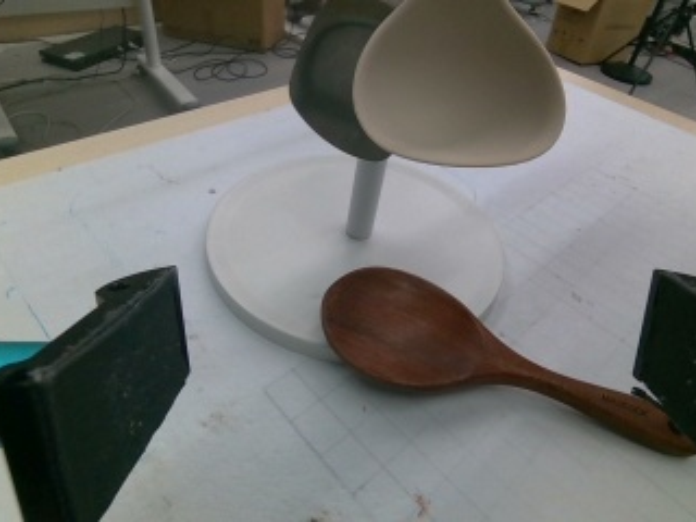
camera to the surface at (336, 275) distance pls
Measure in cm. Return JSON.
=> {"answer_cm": 30.7}
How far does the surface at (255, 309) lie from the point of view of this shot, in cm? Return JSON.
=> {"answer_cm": 27.9}
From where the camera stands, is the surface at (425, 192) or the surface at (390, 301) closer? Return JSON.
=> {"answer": "surface at (390, 301)"}
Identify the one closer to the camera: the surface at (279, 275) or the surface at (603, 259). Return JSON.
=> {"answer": "surface at (279, 275)"}
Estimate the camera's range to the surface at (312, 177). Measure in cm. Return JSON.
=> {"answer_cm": 38.3}
